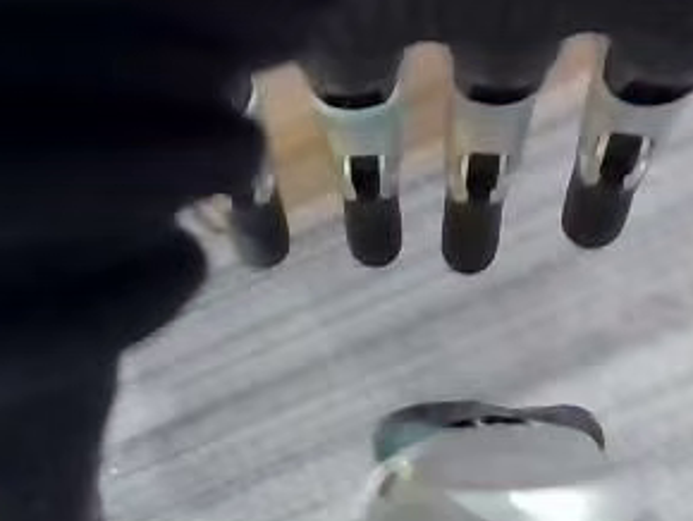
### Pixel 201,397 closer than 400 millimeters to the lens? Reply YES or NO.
NO

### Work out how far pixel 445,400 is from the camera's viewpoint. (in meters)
The camera is 0.532 meters from pixel 445,400.

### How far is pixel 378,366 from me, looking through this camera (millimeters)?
541 millimeters or so.

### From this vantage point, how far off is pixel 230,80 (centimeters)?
Looks like 6.7 centimeters.

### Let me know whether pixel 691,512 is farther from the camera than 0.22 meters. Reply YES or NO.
YES

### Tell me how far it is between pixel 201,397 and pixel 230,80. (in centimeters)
Just about 51.9 centimeters.

